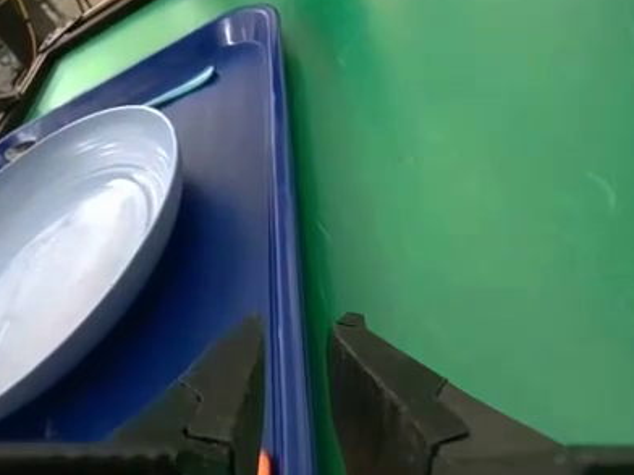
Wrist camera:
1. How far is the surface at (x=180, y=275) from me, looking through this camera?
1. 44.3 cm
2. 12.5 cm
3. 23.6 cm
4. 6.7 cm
3. 23.6 cm
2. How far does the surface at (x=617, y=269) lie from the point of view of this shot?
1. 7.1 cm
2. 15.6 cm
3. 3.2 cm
2. 15.6 cm
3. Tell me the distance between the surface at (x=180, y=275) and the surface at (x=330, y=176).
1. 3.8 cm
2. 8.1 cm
2. 8.1 cm
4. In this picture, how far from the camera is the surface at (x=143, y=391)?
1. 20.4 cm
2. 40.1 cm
1. 20.4 cm
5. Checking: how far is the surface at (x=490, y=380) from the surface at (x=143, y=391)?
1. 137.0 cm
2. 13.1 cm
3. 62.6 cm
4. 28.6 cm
2. 13.1 cm
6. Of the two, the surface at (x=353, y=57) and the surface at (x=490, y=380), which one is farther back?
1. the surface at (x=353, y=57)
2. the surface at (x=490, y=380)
1. the surface at (x=353, y=57)
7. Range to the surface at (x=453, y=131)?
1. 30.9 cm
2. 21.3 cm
2. 21.3 cm
